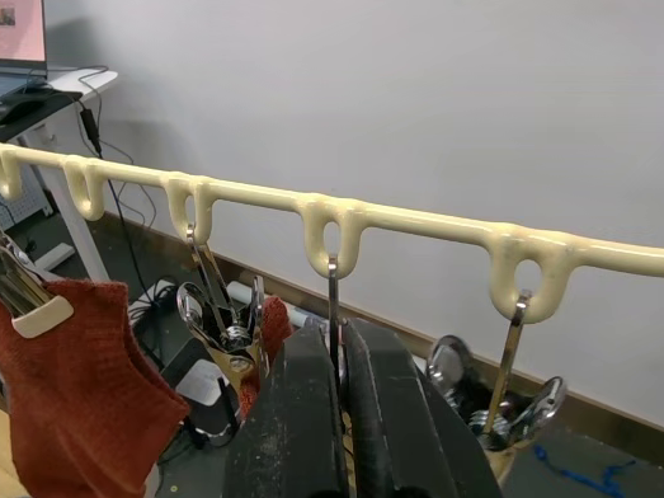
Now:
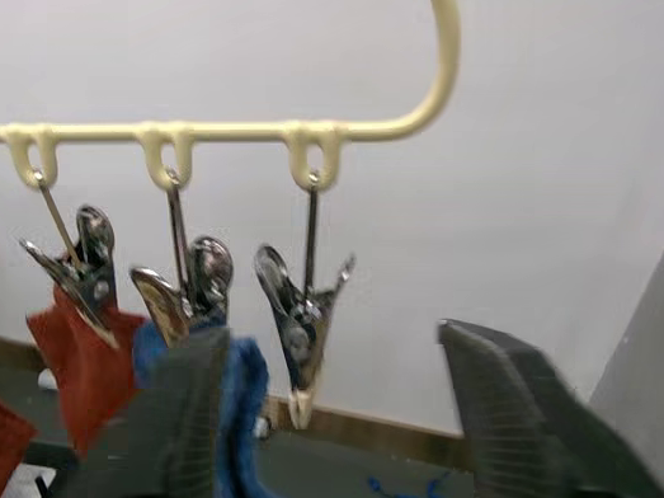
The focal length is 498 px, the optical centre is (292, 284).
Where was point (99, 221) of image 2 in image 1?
moved
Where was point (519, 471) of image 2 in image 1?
on the gripper
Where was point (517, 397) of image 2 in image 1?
on the gripper
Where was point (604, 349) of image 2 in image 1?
out of view
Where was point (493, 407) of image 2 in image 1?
on the gripper
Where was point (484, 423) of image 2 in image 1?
on the gripper
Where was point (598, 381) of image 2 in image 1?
out of view
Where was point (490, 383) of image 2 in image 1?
on the gripper
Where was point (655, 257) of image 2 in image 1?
out of view
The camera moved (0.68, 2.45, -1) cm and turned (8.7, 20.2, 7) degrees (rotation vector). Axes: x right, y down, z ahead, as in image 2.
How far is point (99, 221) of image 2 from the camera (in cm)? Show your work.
Same point in image 1: it moved, so can't triangulate
Estimated depth ≈ 20.3 cm
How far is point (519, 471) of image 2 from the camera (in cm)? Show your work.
Same point in image 1: it moves with the camera, so can't triangulate
Estimated depth ≈ 7.1 cm
